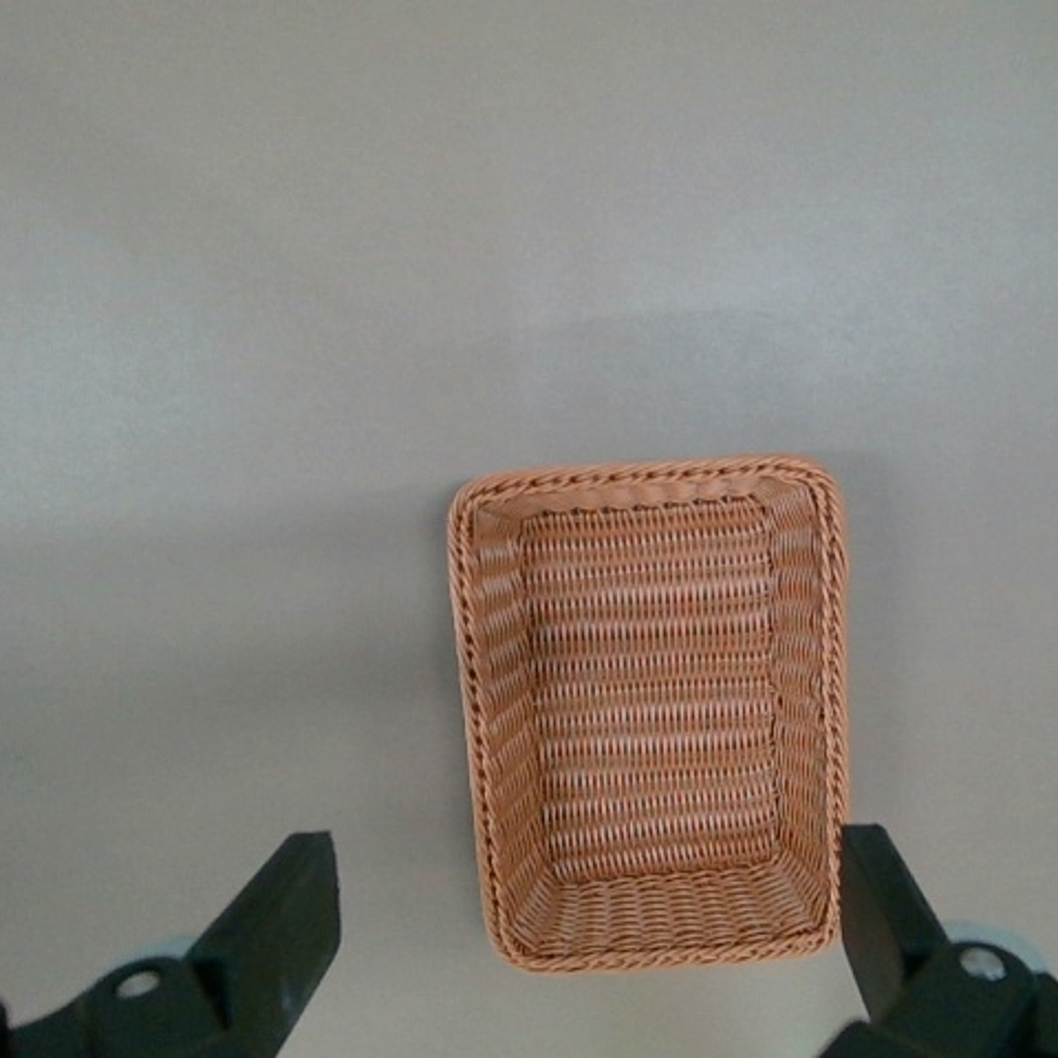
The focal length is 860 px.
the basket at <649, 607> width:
24.0 cm.
